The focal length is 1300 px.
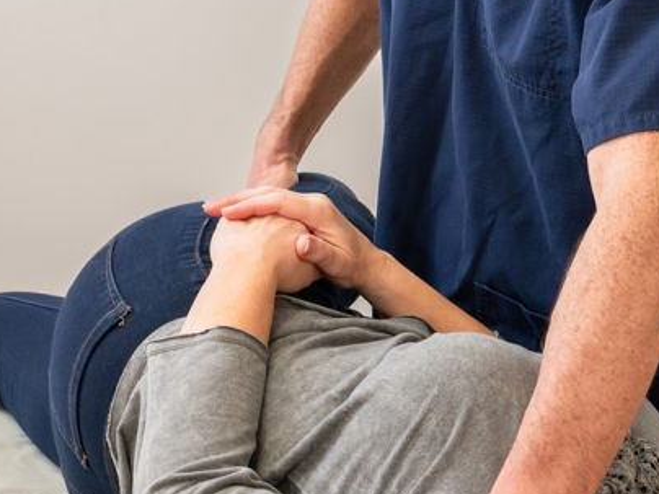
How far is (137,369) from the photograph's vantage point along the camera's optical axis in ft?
4.45

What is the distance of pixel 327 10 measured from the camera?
192cm

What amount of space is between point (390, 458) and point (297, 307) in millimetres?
274

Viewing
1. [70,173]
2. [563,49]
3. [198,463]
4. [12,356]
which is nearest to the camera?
[198,463]

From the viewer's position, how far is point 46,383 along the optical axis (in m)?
1.80

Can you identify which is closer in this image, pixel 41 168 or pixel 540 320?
pixel 540 320

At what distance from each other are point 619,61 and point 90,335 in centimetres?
66

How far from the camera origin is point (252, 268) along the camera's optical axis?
1381 millimetres

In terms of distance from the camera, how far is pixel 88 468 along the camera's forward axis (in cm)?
153

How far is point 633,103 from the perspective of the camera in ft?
3.92

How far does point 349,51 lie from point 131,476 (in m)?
0.84

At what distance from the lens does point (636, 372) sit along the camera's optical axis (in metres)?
1.10

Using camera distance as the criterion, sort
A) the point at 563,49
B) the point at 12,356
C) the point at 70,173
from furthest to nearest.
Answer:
1. the point at 70,173
2. the point at 12,356
3. the point at 563,49

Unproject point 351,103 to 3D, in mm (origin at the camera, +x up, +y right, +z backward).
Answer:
(293, 48, -2709)

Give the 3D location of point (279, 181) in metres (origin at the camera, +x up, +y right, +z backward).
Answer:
(0.09, -0.07, -1.86)

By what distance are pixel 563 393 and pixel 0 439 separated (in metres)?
1.02

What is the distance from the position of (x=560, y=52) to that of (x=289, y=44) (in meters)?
1.42

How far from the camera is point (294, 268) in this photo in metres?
1.43

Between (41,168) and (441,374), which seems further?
(41,168)

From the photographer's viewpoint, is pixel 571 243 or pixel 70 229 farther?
pixel 70 229

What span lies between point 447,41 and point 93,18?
5.42 feet

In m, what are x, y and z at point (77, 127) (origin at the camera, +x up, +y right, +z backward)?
(0.28, -0.59, -3.17)

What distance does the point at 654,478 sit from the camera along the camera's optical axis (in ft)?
4.27
